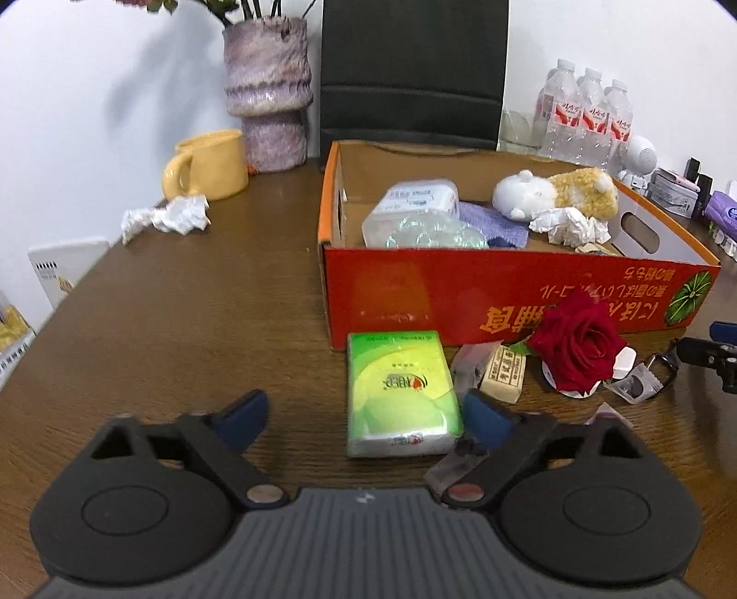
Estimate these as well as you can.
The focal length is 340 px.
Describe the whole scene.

A dark gripper reaches in over a brown wooden table, with a green packet in front of a red cardboard box holding a plush toy, a cloth and other items. A red rose and several small items lie in front of the box. Behind it are a yellow mug, a vase, a black chair back and some clear plastic bottles.

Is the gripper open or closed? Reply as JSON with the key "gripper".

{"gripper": "open"}

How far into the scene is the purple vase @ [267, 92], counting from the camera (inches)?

15.3 inches

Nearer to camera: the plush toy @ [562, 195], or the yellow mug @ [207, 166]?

the plush toy

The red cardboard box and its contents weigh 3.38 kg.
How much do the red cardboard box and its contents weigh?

3.38 kg

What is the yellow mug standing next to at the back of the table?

A tall vase

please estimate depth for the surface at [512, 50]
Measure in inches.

16.7 inches

